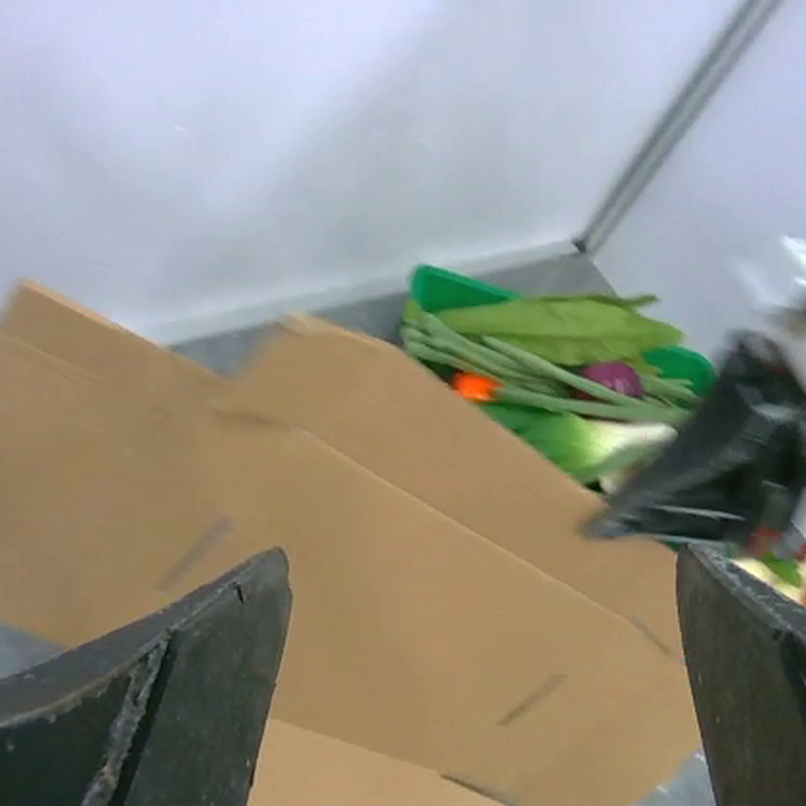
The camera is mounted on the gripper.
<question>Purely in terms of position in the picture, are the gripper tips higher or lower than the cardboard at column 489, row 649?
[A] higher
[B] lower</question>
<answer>A</answer>
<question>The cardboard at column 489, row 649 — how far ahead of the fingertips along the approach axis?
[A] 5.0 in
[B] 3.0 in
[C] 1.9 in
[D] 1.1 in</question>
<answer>A</answer>
